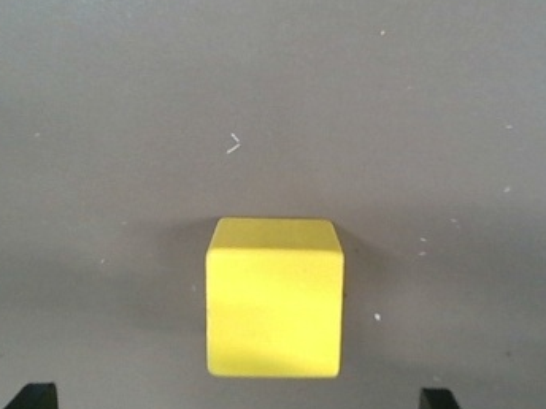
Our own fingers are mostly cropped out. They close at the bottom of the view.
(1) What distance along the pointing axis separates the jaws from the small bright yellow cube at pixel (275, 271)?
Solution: about 59 millimeters
